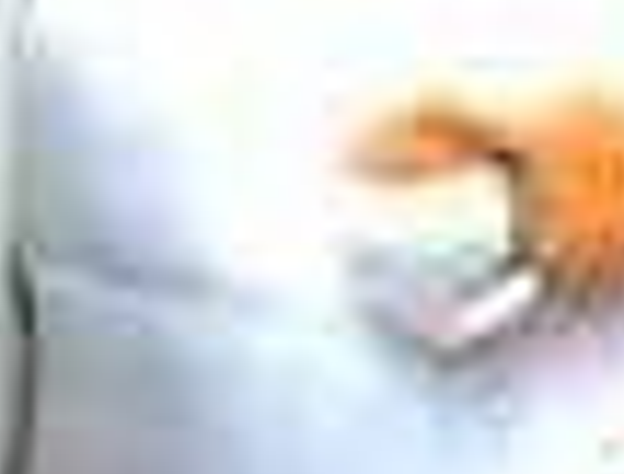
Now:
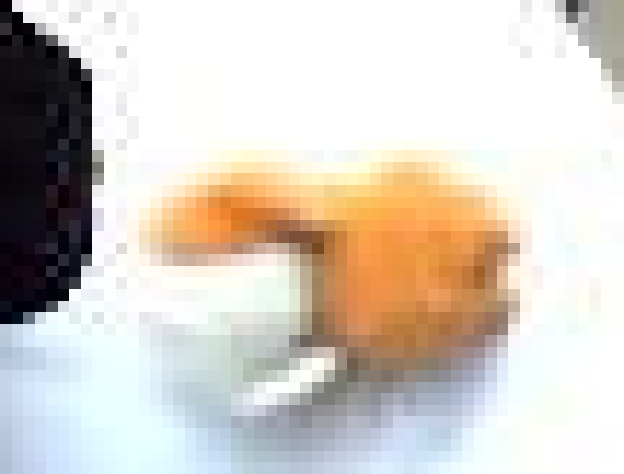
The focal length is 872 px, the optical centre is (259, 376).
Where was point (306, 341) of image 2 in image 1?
[508, 263]
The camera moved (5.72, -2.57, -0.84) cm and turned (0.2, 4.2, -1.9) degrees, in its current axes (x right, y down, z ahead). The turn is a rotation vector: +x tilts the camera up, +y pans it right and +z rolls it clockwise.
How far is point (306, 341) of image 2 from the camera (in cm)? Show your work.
In image 1: (508, 263)
Lens distortion: small
With the camera's turn undone = (508, 263) rotated by (-0.2, -4.2, 1.9) degrees = (444, 275)
Disparity in x = 444 − 306 = 138 px
Pixels from centre = 444 − 259 = 185 px
Depth = (focal length × move right − pixels from centre × move ahead) ÷ disparity = (872 × 5.72 − 185 × (-0.84)) ÷ 138 = (4987.84 − (-155.4)) ÷ 138 = 5143.24 ÷ 138 = 37.3 cm
